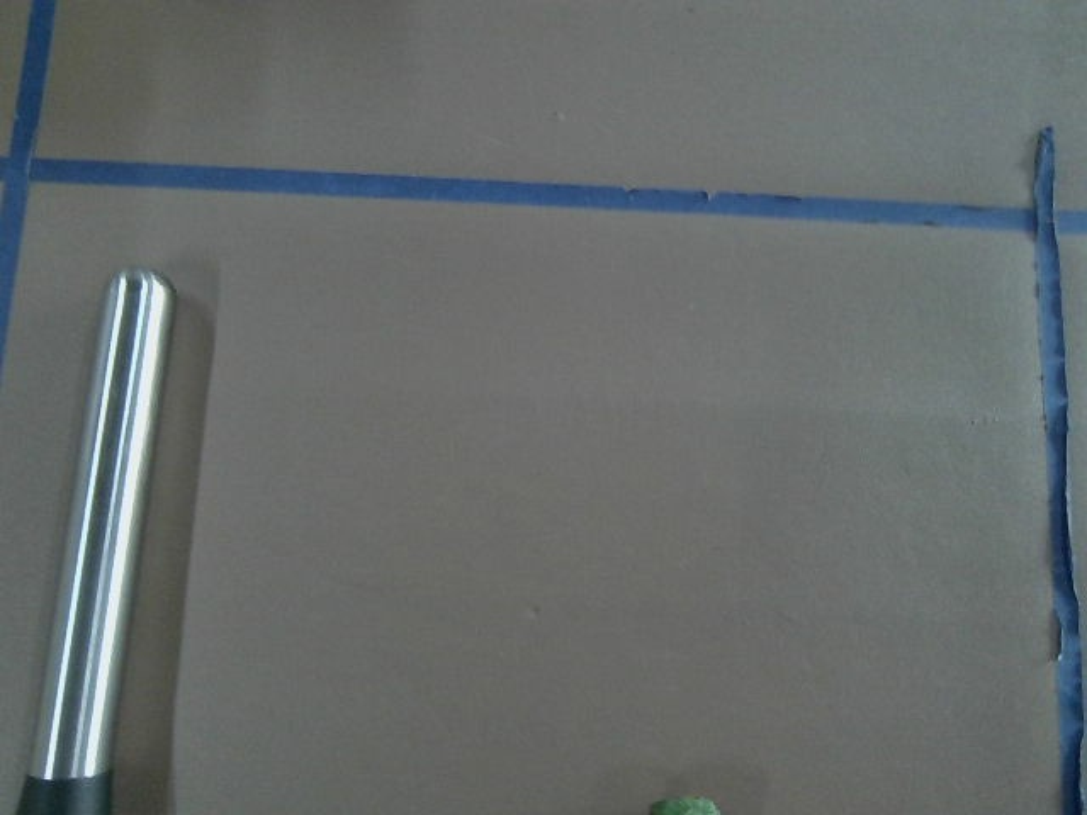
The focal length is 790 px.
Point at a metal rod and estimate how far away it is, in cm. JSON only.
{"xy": [73, 746], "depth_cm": 25.5}
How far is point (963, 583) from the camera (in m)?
0.290
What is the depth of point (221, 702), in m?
0.276
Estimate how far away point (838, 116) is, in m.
0.314
